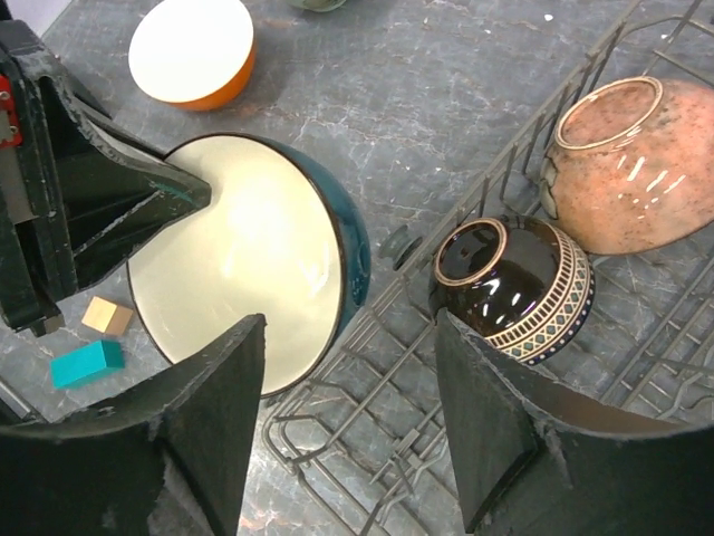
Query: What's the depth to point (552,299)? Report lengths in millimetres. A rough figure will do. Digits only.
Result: 280
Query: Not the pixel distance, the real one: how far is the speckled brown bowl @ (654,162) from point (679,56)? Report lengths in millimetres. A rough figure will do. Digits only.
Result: 211
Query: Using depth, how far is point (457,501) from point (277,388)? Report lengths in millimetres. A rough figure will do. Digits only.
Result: 218
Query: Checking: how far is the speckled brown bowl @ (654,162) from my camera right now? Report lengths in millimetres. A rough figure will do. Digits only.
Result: 275
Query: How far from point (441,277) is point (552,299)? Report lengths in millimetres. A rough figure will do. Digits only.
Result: 68
